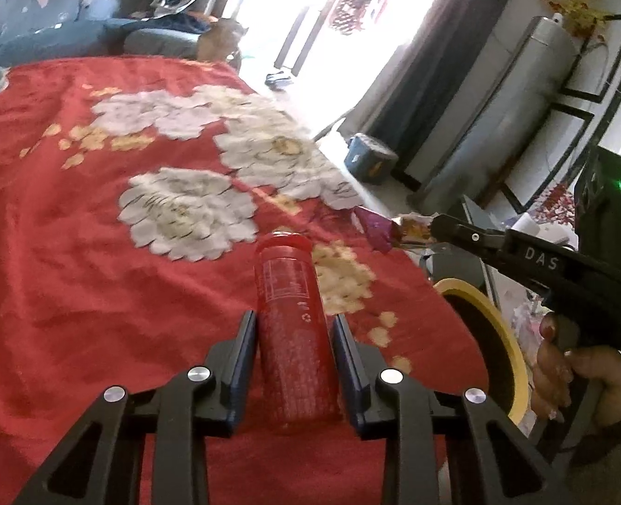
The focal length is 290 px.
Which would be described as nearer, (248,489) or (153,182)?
(248,489)

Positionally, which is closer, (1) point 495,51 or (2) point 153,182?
(2) point 153,182

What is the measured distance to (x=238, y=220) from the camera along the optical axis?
21.6cm

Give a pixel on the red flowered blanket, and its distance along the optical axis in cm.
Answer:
(65, 247), 13.2 cm

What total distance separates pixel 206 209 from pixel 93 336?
12.9 cm

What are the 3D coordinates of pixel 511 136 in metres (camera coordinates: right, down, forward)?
(1.279, -0.718, 1.358)

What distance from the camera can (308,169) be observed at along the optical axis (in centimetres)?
31.6

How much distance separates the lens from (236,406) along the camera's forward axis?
0.070m

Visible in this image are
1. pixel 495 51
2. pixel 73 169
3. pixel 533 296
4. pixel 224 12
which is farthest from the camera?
pixel 224 12

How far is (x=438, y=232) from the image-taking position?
0.599 feet

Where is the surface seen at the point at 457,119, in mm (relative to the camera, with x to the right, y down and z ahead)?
(1048, -927, 1663)

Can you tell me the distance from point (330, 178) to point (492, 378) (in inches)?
17.86

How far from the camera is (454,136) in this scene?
1732 millimetres

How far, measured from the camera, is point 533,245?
121mm

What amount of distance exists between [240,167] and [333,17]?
2.887 m

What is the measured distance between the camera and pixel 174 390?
0.066 m

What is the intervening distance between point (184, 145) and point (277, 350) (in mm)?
236

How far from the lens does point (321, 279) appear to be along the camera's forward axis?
0.700ft

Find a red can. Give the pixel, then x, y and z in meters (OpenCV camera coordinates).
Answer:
(293, 331), at (-0.006, 0.030, 0.105)
